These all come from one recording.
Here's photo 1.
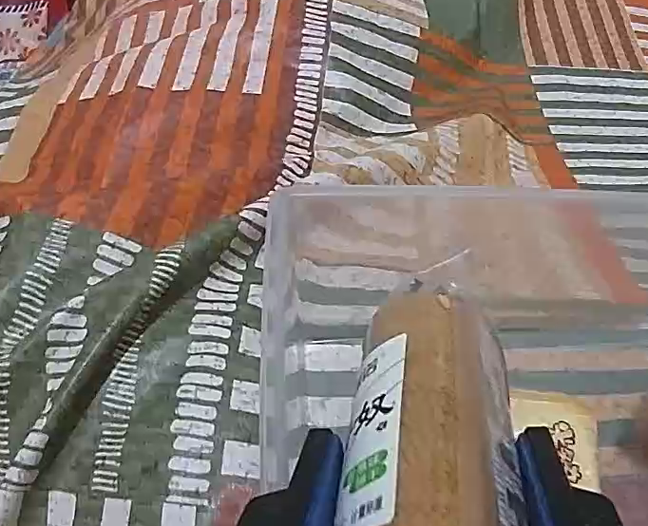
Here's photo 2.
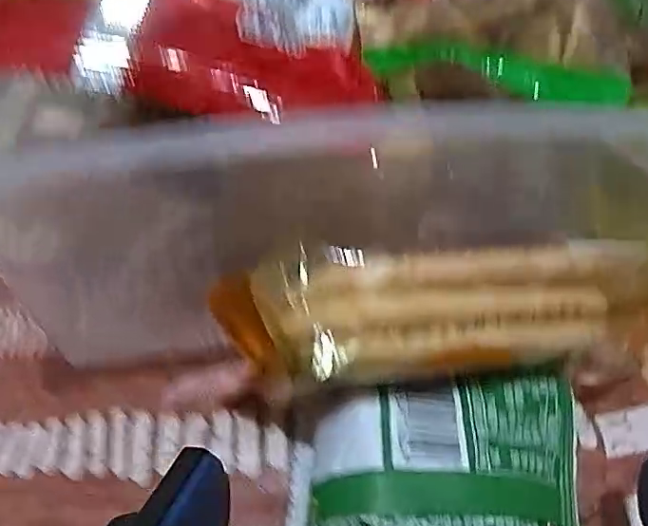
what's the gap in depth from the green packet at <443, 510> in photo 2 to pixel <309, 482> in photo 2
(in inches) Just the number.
1.0
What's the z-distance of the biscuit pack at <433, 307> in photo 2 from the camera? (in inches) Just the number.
4.0
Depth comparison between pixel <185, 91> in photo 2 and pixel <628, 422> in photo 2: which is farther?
pixel <628, 422> in photo 2
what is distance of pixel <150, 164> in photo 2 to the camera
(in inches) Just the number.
3.4
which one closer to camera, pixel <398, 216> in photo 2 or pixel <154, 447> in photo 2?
pixel <398, 216> in photo 2
